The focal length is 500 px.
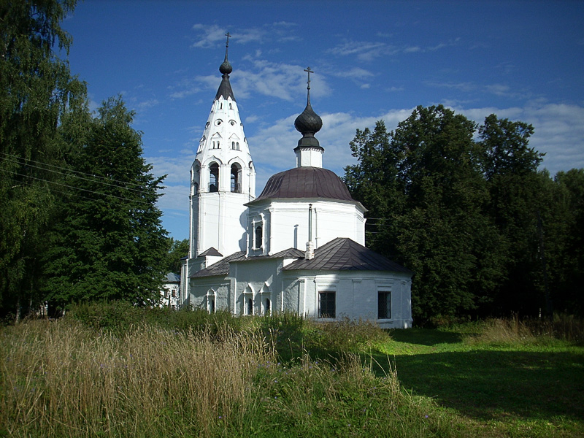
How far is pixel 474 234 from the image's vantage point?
2859 cm

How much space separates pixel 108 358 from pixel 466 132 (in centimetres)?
2920

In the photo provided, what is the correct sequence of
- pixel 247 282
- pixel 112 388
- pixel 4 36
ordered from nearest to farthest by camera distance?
pixel 112 388, pixel 4 36, pixel 247 282

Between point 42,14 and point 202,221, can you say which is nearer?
point 42,14

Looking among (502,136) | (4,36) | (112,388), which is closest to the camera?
(112,388)

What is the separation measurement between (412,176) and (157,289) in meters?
18.1

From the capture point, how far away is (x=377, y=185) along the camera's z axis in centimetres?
3344

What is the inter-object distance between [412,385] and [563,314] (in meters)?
14.7

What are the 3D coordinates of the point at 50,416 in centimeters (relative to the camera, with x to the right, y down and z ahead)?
(-303, 248, 634)

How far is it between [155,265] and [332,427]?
1767cm

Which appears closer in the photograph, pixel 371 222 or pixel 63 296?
pixel 63 296

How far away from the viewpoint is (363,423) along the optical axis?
662 centimetres

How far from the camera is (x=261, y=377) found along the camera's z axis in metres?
7.82

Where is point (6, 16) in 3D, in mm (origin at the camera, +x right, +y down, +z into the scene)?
(-10720, -7598, 18938)

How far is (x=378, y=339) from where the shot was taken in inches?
661

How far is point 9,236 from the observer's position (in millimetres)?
17781

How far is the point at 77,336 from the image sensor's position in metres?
9.28

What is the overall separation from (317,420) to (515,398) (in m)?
3.69

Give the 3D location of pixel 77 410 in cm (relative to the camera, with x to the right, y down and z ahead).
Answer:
(-277, 247, 650)

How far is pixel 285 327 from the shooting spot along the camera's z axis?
14203mm

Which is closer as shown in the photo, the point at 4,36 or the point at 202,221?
the point at 4,36

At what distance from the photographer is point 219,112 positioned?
1447 inches

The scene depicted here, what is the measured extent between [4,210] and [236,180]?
2045 centimetres
